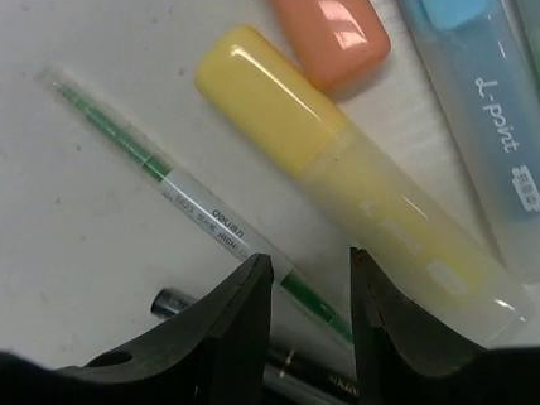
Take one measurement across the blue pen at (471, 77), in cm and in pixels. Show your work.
Actual size ≈ 2.3 cm
Opposite edges: (437, 92), (523, 57)
Size in the image = √((523 − 437)² + (92 − 57)²) = 93 px
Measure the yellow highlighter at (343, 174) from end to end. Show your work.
Actual size ≈ 11.8 cm
Opposite edges: (214, 48), (509, 335)
Size in the image = √((509 − 214)² + (335 − 48)²) = 412 px
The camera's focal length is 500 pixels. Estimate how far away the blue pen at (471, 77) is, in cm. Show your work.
Depth = focal length × actual size ÷ size in the image = 500 × 2.3 ÷ 93 = 12.4 cm
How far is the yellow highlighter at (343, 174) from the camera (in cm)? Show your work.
Depth = focal length × actual size ÷ size in the image = 500 × 11.8 ÷ 412 = 14.3 cm
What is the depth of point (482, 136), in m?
0.132
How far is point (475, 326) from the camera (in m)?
0.144
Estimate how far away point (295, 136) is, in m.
0.135
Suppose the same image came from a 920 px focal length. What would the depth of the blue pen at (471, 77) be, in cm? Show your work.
Depth = focal length × actual size ÷ size in the image = 920 × 2.3 ÷ 93 = 22.8 cm
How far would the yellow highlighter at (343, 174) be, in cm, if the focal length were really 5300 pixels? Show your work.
Depth = focal length × actual size ÷ size in the image = 5300 × 11.8 ÷ 412 = 151.8 cm
